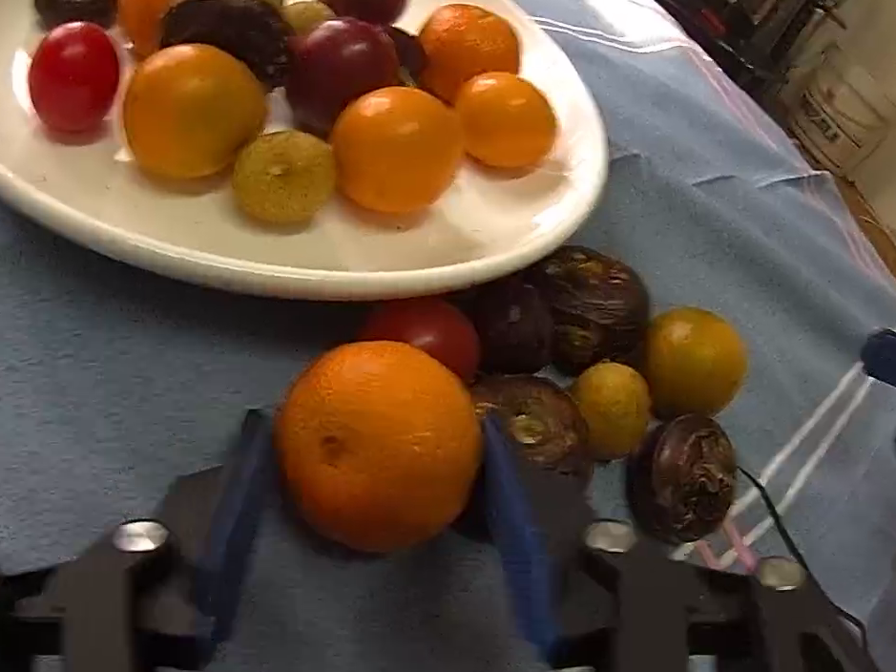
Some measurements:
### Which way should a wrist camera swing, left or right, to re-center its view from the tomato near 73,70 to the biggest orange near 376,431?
right

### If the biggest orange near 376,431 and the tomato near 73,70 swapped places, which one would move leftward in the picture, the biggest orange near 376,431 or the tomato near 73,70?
the biggest orange

